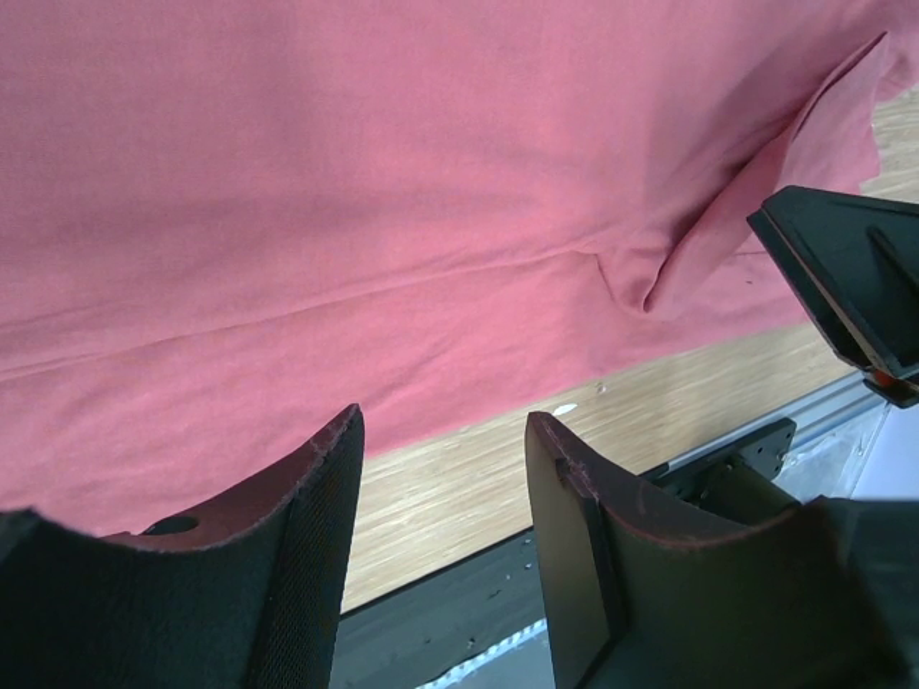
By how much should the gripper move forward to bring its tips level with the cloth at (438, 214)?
4.7 in along the approach axis.
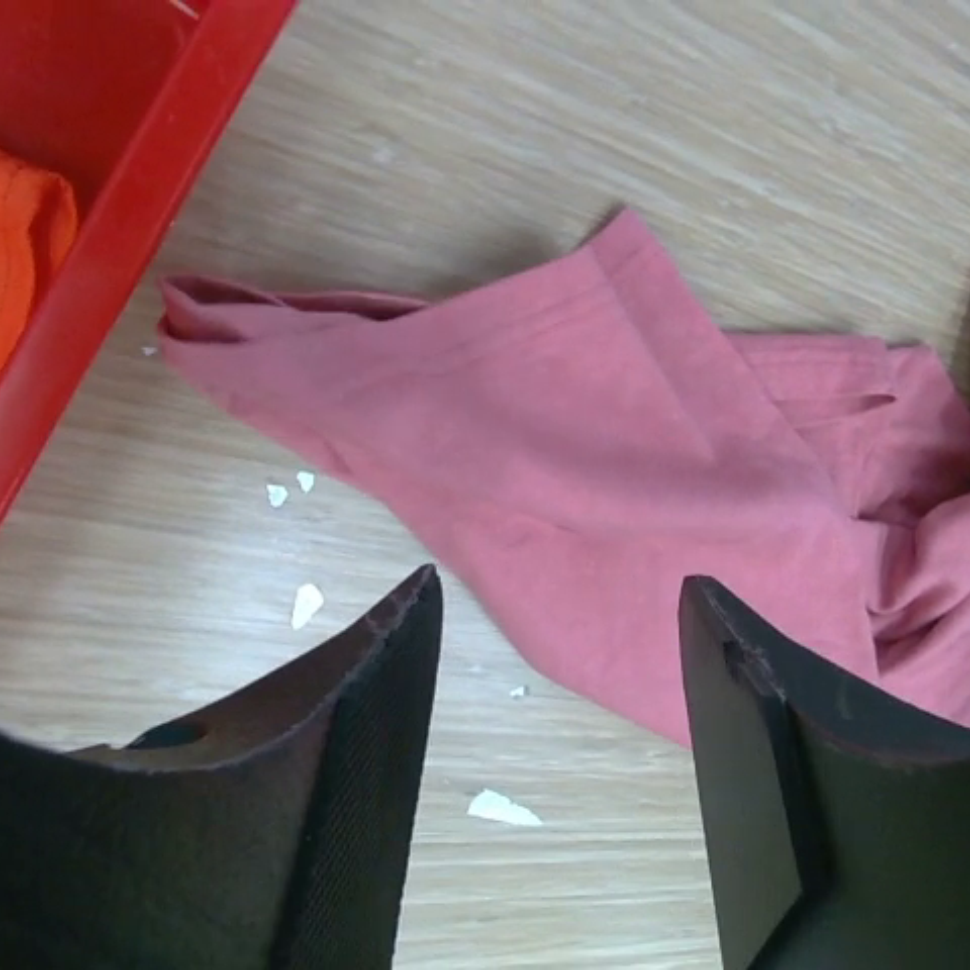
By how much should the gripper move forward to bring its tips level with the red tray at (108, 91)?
5.8 in along the approach axis.
